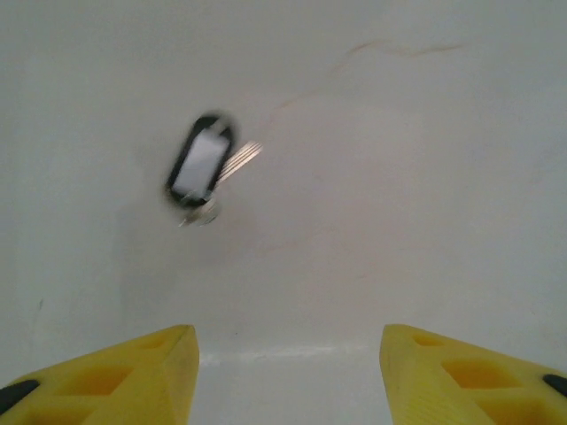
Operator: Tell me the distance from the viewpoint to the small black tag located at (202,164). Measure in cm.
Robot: I'd say 17.0 centimetres.
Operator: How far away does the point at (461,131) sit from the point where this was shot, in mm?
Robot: The depth is 213 millimetres.
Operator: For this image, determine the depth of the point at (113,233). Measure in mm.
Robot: The camera is 163 millimetres from the point at (113,233).
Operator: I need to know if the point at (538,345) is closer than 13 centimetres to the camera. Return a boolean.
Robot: False
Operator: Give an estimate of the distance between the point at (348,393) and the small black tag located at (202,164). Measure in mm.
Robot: I'd say 165 millimetres.
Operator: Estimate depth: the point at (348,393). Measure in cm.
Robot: 21.6 centimetres, roughly.
